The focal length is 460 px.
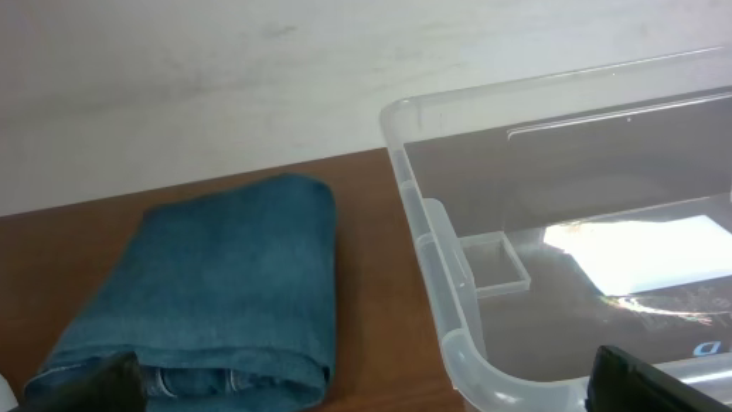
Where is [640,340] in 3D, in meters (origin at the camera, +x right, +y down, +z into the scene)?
(0.175, 0.086, 0.288)

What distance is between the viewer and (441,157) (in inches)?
14.65

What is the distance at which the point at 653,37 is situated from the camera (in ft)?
1.920

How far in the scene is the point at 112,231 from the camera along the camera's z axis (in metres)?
0.549

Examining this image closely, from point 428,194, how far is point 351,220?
11.8 cm

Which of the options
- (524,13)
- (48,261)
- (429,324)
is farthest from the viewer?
(524,13)

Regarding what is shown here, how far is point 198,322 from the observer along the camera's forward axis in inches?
11.87

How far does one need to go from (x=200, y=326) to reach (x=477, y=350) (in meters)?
0.212

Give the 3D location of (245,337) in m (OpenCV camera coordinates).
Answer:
(-0.075, 0.082, 0.286)

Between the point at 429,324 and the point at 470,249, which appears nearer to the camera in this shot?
the point at 429,324

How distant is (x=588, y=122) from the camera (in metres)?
0.362

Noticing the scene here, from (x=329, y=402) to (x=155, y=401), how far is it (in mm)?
109

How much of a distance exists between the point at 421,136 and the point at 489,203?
0.086 meters

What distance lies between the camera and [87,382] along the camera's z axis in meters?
0.077

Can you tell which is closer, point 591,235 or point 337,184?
point 591,235

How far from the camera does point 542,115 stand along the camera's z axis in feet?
1.177

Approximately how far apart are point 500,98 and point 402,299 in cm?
17.3

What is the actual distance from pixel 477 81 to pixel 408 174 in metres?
0.394

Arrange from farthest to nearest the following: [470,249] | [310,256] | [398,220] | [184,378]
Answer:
1. [398,220]
2. [470,249]
3. [310,256]
4. [184,378]

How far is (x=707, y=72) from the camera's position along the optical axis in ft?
1.147

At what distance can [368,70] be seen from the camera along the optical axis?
22.90 inches

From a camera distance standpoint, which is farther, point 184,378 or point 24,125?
point 24,125

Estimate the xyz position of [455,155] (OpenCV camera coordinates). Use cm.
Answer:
(7.2, -4.1, 37.1)
